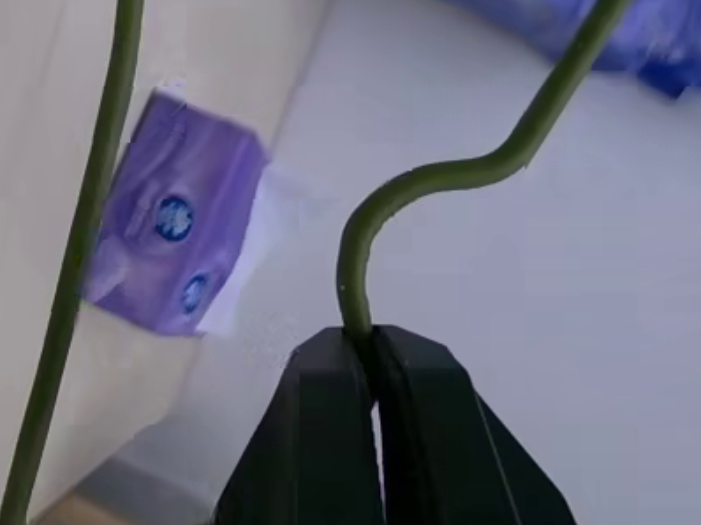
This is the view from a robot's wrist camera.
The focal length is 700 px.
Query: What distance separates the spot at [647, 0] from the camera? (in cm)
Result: 53.6 centimeters
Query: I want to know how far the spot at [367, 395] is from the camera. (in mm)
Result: 77 millimeters
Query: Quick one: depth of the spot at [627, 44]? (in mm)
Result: 542 millimeters
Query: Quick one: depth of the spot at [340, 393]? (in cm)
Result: 7.5 centimeters
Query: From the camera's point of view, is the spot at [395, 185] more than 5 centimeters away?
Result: Yes
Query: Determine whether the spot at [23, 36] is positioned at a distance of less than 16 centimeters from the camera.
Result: No
